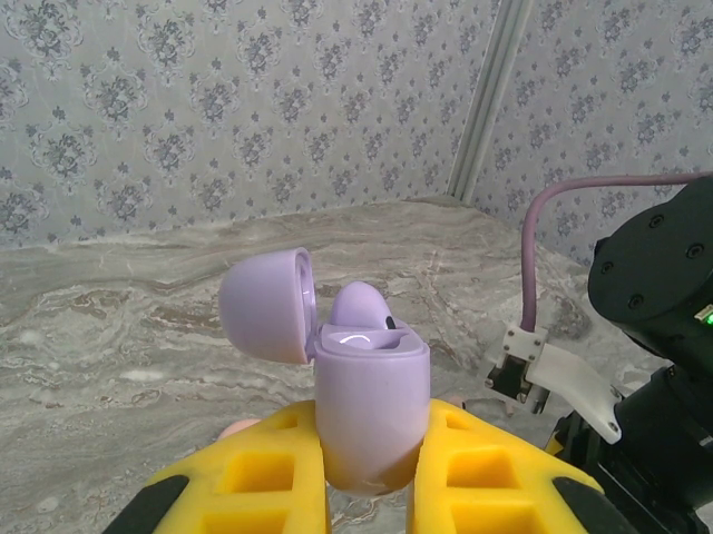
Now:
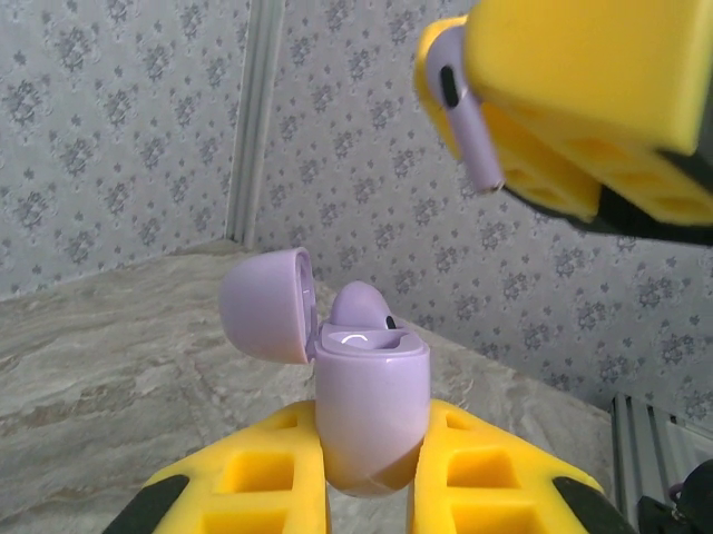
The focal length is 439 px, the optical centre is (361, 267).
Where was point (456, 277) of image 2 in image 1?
hidden
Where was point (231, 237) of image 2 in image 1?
[452, 194]
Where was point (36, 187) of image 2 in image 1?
[325, 129]
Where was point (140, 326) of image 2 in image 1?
[387, 247]
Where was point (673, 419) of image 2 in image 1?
out of view
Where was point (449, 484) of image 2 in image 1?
on the gripper
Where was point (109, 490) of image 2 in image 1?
hidden
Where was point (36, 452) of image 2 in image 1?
[328, 311]
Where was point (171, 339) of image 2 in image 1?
[410, 261]
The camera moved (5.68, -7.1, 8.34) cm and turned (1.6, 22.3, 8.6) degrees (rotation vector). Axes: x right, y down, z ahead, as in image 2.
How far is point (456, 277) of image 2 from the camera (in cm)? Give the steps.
Same point in image 1: hidden, so can't triangulate
Estimated depth ≈ 72.3 cm
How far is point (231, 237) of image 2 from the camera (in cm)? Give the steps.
Same point in image 1: (452, 194)
Lens distortion: small
With the camera's turn undone = (452, 194) rotated by (-1.6, -22.3, -8.6) degrees = (268, 207)
Parallax in x = 268 − 231 = 37 px
Pixels from centre = 268 − 361 = -93 px
Depth = (focal length × move right − pixels from centre × move ahead) / parallax = (439 × 5.68 − (-93) × 8.34) / 37 = (2493.52 − (-775.62)) / 37 = 3269.14 / 37 = 88.4 cm
